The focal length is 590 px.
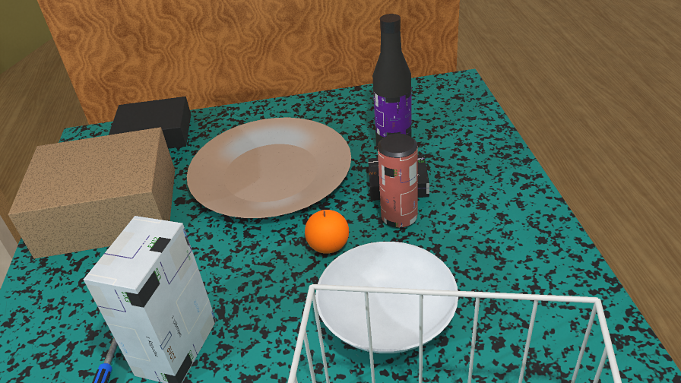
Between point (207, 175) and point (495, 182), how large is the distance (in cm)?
46.0

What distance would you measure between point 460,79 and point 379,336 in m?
0.63

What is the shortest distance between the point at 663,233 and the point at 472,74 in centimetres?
131.8

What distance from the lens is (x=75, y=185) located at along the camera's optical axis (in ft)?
2.79

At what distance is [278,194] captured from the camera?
933 millimetres

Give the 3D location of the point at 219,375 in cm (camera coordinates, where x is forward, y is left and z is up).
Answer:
(69.2, 14.1, -21.5)

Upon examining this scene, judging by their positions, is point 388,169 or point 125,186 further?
point 125,186

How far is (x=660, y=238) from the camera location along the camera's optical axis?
207.3 cm

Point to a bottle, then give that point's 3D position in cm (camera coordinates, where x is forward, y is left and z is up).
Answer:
(391, 83), at (89.9, -7.8, 16.4)

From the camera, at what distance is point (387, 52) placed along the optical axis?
2.897ft

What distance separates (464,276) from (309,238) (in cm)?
21.1

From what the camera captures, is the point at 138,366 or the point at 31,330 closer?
the point at 138,366

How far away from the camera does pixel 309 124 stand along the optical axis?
1.05 meters

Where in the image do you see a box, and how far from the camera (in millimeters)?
(156, 116), 1071 millimeters

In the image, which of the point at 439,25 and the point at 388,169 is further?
the point at 439,25

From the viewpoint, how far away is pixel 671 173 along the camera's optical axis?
2.33 metres

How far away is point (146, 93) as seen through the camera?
4.248 feet

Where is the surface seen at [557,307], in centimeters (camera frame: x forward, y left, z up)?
(72.8, -26.6, -14.2)

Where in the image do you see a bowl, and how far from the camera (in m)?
[386,308], 0.742 m

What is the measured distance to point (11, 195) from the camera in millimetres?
2573
